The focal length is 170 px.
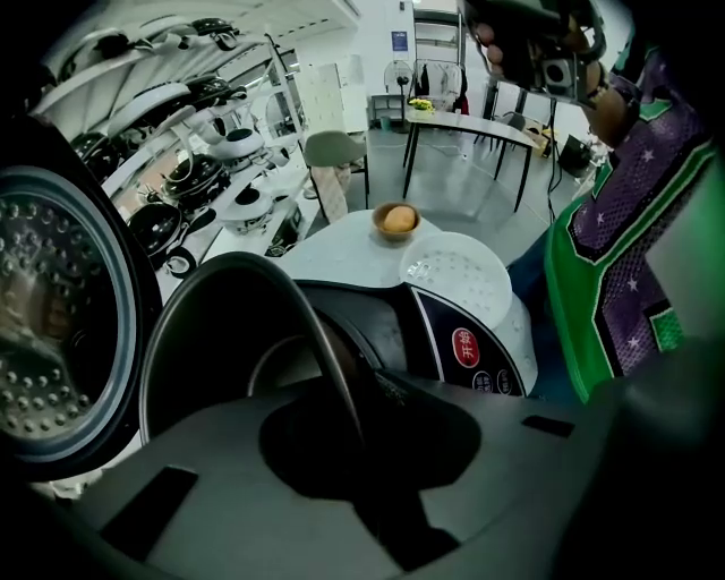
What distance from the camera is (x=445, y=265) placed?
37.6 centimetres

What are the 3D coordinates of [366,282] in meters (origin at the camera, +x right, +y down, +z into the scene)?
(0.007, -0.015, 0.382)

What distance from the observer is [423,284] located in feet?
1.185

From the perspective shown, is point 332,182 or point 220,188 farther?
point 332,182

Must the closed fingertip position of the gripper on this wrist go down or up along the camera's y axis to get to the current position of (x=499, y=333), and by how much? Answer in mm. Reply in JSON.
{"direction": "down", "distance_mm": 38}

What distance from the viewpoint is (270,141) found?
1109mm

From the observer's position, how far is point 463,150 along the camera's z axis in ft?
7.362

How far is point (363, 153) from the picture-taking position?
3.679ft

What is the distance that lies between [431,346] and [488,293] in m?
0.339

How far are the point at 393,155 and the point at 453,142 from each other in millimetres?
1476

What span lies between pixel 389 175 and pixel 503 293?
86.59 inches

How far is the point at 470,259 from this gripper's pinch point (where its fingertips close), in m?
0.386

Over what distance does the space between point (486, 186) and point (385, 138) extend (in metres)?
2.169

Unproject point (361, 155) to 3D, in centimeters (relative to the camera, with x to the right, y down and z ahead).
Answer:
(-1.0, -103.1, 112.6)

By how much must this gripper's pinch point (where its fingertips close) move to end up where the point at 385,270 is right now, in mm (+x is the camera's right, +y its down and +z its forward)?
(44, -98, 282)

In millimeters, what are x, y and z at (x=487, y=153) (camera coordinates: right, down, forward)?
(2241, -2455, 2196)

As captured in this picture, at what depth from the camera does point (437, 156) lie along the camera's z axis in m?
2.124

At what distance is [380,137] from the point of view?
2.713 m

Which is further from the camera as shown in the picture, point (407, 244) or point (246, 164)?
point (246, 164)

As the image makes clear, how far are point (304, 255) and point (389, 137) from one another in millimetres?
3687

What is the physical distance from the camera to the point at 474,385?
79 millimetres

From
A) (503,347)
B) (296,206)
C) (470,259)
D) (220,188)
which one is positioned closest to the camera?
(503,347)

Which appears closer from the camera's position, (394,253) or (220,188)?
(394,253)

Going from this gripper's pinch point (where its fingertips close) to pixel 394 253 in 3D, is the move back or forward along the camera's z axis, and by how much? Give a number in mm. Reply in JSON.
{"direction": "forward", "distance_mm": 301}

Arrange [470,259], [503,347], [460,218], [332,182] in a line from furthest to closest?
[460,218] → [332,182] → [470,259] → [503,347]

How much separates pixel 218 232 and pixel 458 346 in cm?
184.8

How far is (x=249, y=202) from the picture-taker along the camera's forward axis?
1.014m
